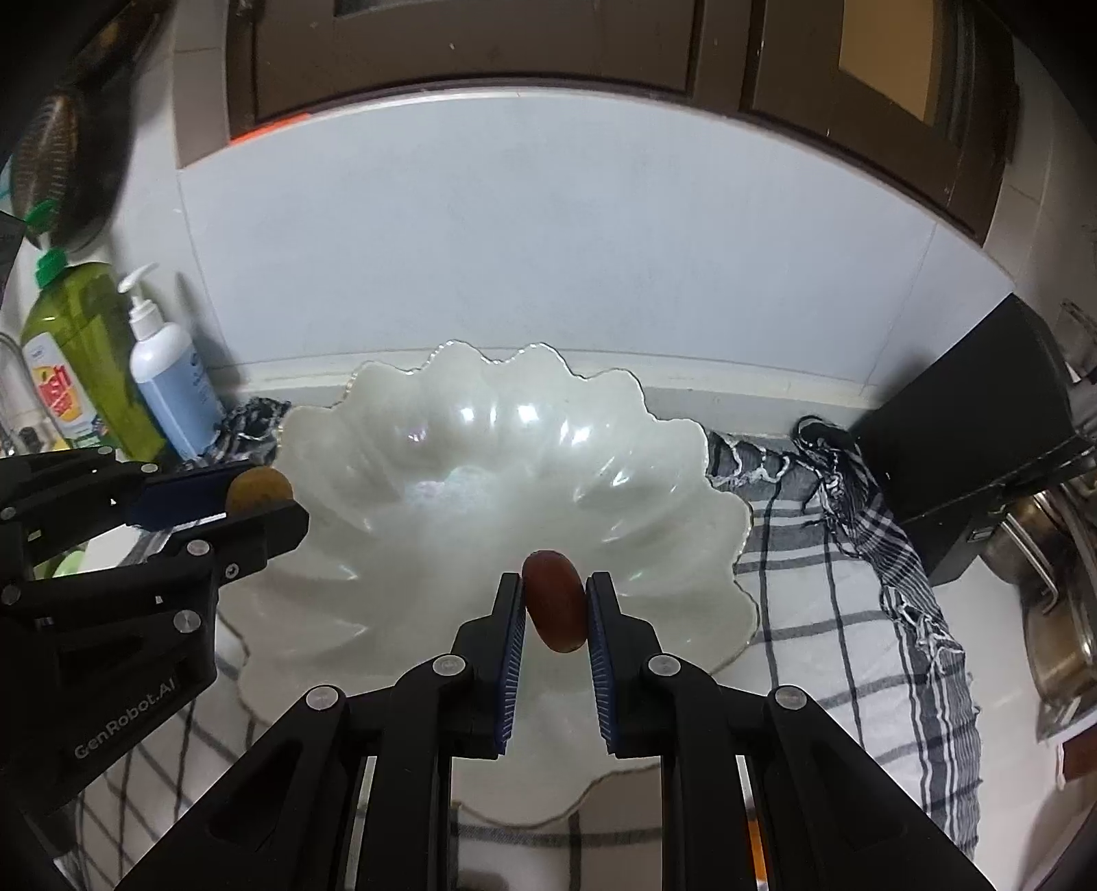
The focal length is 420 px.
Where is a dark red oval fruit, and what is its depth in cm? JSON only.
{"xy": [554, 602], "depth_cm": 11.4}
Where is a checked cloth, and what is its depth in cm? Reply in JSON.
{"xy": [844, 590], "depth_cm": 24.8}
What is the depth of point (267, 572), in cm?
18.9
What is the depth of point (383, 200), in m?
0.209
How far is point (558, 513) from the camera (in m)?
0.270
